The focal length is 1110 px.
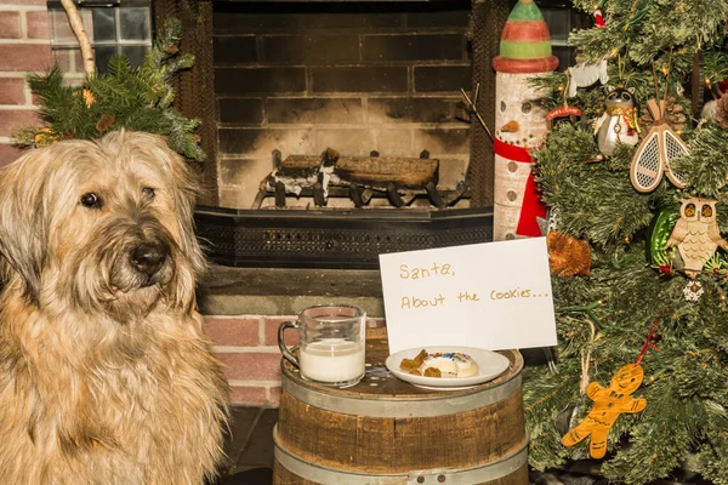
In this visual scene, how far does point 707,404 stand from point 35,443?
163 centimetres

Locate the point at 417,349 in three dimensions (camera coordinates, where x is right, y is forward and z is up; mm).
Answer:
(126, 2574, -250)

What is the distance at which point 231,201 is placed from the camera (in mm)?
4441

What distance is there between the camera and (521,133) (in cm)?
340

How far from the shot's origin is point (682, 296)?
277 cm

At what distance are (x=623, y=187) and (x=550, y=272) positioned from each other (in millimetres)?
280

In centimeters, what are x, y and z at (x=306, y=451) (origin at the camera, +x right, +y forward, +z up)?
(-13, 242, -46)

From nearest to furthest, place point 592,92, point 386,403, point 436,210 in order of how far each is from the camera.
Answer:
point 386,403 → point 592,92 → point 436,210

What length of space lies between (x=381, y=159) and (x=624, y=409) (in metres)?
1.75

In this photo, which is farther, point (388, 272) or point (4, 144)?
point (4, 144)

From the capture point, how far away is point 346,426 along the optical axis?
2.35 meters

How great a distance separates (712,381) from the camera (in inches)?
105

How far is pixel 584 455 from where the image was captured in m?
3.13

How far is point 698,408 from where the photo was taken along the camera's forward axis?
2766 mm

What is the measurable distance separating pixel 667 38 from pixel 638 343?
782 mm

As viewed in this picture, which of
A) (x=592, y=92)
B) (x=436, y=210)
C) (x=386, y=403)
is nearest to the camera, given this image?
(x=386, y=403)

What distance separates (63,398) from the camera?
2.57 meters

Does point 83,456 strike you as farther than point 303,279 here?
No

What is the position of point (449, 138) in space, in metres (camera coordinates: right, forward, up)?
(0.33, 4.26, 0.40)

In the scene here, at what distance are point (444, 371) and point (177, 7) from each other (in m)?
2.11

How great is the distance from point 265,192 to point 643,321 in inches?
74.5

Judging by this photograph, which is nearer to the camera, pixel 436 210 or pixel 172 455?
pixel 172 455

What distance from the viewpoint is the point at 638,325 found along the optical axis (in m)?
2.82
